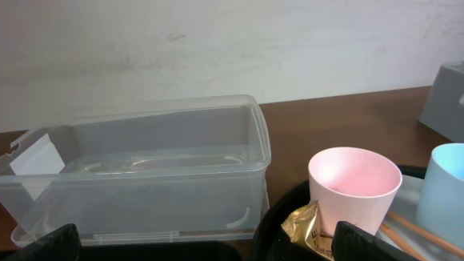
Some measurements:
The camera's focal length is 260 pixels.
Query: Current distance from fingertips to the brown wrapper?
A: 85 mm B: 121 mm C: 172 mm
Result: C: 172 mm
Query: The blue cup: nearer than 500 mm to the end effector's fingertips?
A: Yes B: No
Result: A: Yes
